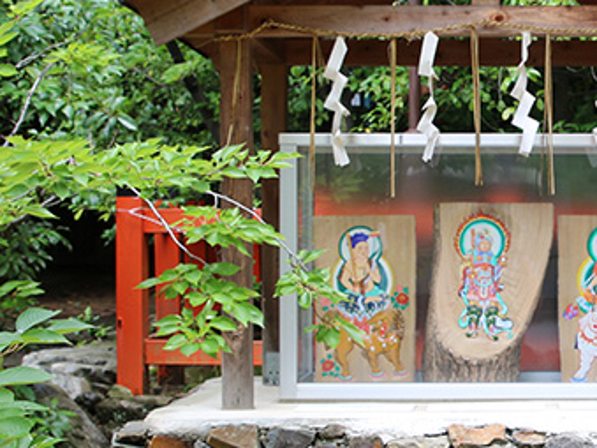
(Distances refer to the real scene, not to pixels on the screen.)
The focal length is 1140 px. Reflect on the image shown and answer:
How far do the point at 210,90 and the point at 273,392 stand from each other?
3.55 m

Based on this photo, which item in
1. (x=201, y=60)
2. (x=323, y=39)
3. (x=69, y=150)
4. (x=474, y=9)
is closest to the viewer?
(x=69, y=150)

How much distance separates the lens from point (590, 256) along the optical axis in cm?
515

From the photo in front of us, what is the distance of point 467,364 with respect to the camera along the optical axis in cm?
527

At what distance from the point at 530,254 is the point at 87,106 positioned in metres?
3.21

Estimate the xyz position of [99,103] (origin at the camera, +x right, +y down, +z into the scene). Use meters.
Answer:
(-1.23, -0.76, 7.41)

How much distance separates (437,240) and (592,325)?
2.70 feet

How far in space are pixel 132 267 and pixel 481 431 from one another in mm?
1833

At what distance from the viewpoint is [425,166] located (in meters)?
5.28

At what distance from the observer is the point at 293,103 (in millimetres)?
9553

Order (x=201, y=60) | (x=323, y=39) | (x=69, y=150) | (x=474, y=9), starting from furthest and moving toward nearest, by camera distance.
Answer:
1. (x=201, y=60)
2. (x=323, y=39)
3. (x=474, y=9)
4. (x=69, y=150)

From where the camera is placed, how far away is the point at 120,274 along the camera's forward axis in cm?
548

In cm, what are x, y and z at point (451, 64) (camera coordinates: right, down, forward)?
(84, -88, 622)

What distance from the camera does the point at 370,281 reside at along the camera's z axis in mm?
5338

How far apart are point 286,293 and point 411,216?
3.05 ft

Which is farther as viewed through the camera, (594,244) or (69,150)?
(594,244)

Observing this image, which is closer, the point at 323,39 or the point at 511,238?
the point at 511,238

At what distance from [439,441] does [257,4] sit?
2.13 m

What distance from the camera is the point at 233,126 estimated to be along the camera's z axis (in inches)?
202

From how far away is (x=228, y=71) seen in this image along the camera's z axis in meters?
5.25

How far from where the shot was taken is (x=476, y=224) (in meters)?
5.25

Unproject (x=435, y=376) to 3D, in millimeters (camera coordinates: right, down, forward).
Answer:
(641, 713, 5289)

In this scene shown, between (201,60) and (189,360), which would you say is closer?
(189,360)
